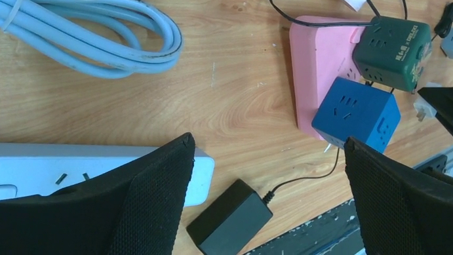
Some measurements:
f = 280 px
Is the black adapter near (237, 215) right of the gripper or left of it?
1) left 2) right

1)

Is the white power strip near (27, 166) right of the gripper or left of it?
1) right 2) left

2)

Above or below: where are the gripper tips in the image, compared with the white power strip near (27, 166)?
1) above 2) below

1)

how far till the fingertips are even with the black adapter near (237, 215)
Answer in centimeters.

0.6 cm

